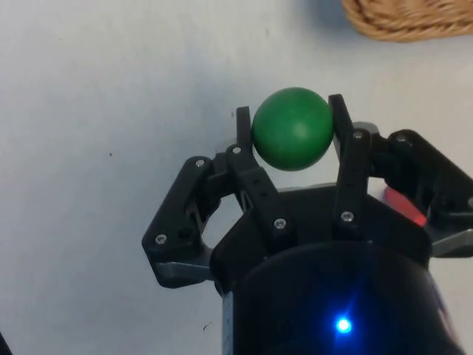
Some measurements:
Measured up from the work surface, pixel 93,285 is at 0 cm.
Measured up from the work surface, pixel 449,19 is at 6 cm.
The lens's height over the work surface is 36 cm.
